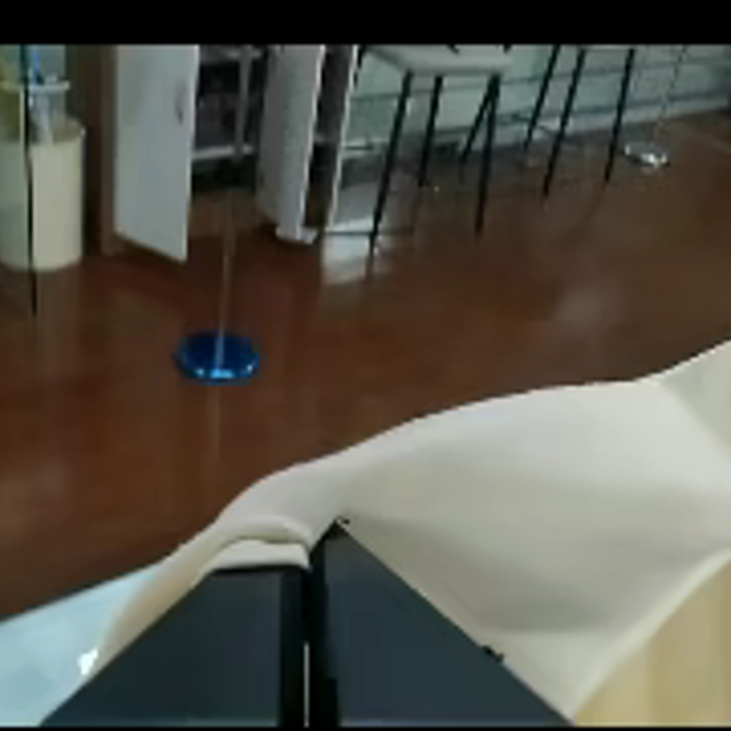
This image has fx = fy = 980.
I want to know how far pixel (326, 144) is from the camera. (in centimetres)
About 290.8 centimetres

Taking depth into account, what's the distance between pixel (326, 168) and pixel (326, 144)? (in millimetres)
About 71 millimetres

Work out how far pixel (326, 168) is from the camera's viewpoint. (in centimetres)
About 293.2 centimetres

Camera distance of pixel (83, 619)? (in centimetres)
About 90.5 centimetres

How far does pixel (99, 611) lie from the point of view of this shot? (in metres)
About 0.919 metres

